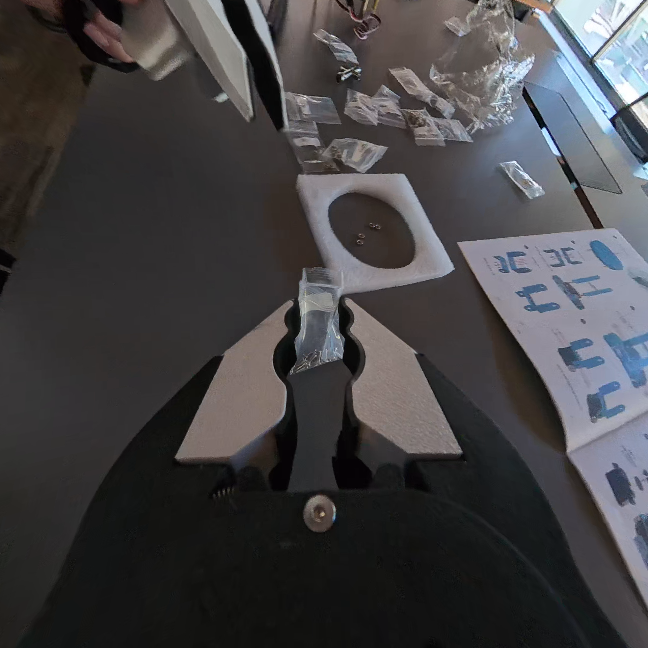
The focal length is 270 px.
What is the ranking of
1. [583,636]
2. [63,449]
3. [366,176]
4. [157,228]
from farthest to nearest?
[366,176]
[157,228]
[63,449]
[583,636]

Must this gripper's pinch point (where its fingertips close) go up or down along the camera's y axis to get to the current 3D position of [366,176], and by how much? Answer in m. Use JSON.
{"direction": "up", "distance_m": 0.130}

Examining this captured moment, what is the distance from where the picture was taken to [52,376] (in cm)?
15.0

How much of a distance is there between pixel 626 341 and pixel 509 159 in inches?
10.53

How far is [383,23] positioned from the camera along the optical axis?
0.431 metres

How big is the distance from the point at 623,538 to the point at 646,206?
50.4 cm

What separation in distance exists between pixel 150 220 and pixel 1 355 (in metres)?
0.117

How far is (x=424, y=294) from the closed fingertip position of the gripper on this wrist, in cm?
12.8

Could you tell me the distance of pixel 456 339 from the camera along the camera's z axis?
0.234m

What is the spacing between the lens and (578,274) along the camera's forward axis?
0.308 meters

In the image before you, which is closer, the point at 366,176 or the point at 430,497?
the point at 430,497

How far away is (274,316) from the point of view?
116 millimetres

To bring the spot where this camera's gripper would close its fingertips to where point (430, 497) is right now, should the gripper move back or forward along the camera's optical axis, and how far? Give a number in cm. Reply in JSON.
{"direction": "back", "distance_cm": 10.1}

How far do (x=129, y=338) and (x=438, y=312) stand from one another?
0.233 meters

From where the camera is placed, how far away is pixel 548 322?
10.23 inches

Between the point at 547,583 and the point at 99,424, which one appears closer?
the point at 547,583

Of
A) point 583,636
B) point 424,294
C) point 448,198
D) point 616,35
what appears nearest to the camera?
point 583,636

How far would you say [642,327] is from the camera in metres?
0.284

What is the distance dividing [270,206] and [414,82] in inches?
12.54

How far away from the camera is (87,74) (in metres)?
1.529

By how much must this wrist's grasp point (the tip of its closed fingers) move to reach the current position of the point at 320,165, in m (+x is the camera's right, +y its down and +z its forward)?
(-0.002, -0.144, 0.116)

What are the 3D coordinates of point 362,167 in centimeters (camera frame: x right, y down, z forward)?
(3.9, -15.6, 27.1)

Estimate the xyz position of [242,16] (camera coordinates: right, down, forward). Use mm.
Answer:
(-48, -181, 160)

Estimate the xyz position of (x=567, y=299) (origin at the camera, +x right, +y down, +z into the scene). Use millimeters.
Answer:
(252, -25, 282)

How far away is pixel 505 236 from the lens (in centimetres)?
30.6

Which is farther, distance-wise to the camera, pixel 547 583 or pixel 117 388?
pixel 117 388

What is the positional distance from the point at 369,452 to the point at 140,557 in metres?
0.049
